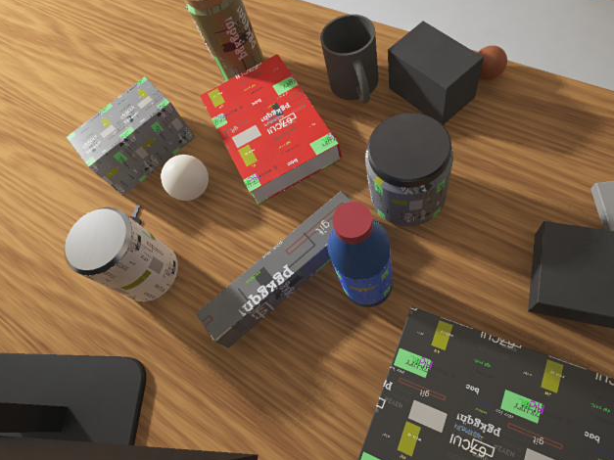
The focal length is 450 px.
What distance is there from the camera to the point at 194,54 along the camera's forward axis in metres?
0.682

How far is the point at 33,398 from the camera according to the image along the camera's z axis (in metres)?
0.497

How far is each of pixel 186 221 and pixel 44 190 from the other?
233 mm

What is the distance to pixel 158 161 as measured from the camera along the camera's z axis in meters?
0.599

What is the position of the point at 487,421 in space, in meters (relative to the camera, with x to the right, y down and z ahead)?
(0.138, 0.147, 0.341)

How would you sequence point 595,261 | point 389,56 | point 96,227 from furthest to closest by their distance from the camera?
point 389,56
point 96,227
point 595,261

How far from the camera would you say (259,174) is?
1.736 ft

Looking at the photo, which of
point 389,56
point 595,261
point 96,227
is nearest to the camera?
point 595,261

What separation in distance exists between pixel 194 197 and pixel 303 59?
0.257 m

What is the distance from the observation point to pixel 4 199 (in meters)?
0.638

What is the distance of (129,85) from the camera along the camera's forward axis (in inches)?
26.84

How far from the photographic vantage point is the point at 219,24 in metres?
0.532

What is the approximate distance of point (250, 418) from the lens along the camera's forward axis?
1.487 feet

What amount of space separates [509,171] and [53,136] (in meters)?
0.637

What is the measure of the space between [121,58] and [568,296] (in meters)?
0.699

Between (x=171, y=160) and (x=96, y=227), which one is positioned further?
(x=171, y=160)

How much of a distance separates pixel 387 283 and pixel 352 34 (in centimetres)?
33.1

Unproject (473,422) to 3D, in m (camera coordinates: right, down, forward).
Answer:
(0.128, 0.148, 0.343)

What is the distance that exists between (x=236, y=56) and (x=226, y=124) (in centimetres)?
9.2

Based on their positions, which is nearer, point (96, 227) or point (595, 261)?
point (595, 261)

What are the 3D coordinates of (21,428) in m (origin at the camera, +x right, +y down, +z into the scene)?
(-0.272, 0.188, 0.425)

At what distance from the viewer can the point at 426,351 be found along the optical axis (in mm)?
370
